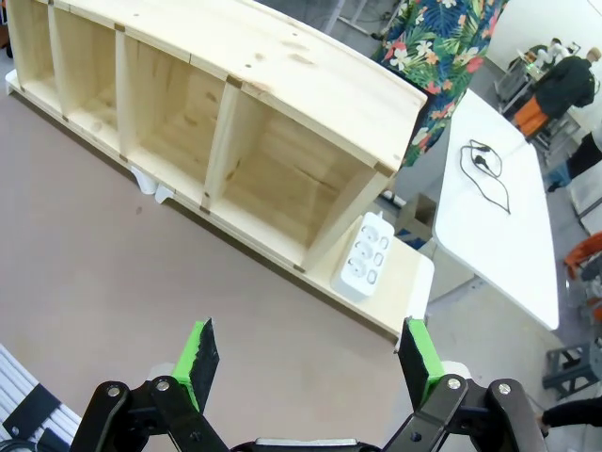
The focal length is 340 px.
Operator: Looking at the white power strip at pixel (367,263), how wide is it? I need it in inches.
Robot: 2.7 inches, roughly.
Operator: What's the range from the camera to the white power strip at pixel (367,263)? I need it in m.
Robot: Looks like 0.597 meters.
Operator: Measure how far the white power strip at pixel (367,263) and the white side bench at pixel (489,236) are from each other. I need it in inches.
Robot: Estimated: 23.9 inches.
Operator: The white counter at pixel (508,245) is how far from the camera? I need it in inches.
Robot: About 38.9 inches.
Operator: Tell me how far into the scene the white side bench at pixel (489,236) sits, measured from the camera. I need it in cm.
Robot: Depth: 96.8 centimeters.
